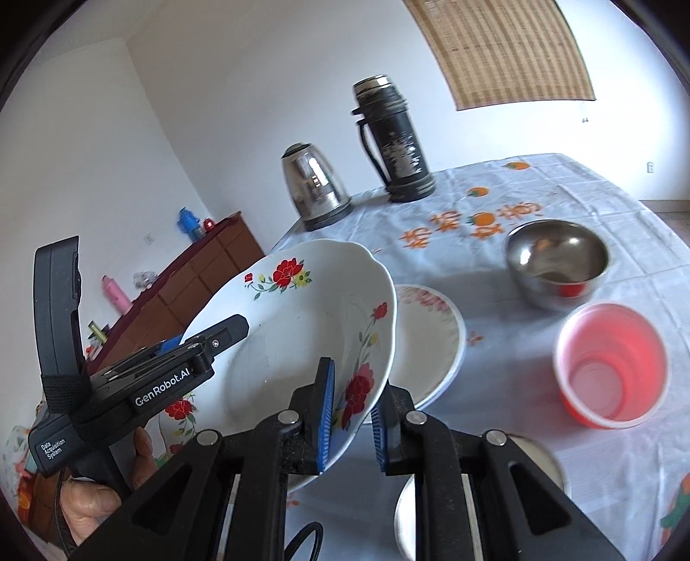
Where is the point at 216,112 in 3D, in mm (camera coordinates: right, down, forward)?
(-1176, -1652, 1734)

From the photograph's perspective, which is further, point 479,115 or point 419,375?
point 479,115

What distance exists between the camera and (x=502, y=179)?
20.90 inches

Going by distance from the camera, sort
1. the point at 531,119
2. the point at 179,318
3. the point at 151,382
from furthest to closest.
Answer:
the point at 179,318, the point at 531,119, the point at 151,382

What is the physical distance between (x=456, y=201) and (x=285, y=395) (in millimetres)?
538

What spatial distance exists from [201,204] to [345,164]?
170.6 centimetres

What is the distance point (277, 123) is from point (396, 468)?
2270mm

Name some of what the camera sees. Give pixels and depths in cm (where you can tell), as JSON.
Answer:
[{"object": "white dish", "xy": [543, 464]}, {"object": "pink plastic cup", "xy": [613, 367]}, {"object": "steel bowl", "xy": [556, 263], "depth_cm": 23.0}]

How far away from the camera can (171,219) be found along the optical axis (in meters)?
2.15

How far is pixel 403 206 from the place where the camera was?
24.07 inches

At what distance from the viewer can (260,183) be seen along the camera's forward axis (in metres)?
2.15

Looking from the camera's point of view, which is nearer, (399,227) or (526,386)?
(526,386)

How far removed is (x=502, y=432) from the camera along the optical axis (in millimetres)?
65

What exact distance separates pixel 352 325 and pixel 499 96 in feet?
6.55

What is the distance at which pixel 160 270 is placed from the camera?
2.03m

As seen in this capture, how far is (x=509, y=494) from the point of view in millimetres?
42

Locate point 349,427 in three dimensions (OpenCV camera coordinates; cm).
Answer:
(0.1, 4.9, 9.2)

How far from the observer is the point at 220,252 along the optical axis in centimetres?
218.7
